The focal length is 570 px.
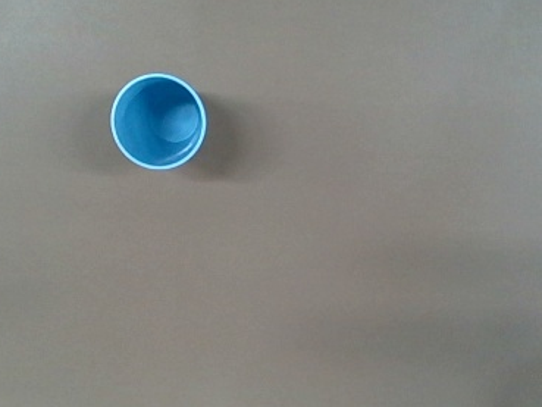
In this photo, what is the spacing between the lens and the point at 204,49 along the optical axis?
56.1 cm

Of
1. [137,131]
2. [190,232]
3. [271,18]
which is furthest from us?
[190,232]

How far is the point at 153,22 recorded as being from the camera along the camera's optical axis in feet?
1.82

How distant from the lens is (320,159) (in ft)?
1.92

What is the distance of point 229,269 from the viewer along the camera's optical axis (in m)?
0.60

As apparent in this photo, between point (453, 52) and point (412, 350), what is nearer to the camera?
point (453, 52)

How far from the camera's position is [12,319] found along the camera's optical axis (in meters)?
0.60

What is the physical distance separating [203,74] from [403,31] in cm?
19.9

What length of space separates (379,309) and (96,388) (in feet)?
1.07

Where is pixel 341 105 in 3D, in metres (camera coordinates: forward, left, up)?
(0.576, -0.070, 0.098)

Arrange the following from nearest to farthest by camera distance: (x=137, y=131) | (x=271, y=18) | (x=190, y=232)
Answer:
(x=137, y=131) < (x=271, y=18) < (x=190, y=232)

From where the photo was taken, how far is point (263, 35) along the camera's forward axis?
22.08 inches

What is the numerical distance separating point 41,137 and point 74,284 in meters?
0.16

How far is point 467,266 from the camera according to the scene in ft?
2.00

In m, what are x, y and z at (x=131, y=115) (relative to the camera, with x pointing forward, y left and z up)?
(0.509, 0.126, 0.079)

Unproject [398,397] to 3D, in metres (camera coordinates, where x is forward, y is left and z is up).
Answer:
(0.637, -0.143, -0.218)

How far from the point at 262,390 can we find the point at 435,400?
19.5 cm

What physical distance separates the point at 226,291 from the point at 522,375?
34.1 cm

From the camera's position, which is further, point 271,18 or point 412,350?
point 412,350

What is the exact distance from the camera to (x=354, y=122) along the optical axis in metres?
0.58

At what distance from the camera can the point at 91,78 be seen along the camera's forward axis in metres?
0.56

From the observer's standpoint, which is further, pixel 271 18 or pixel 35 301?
pixel 35 301

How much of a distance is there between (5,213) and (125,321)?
0.17m
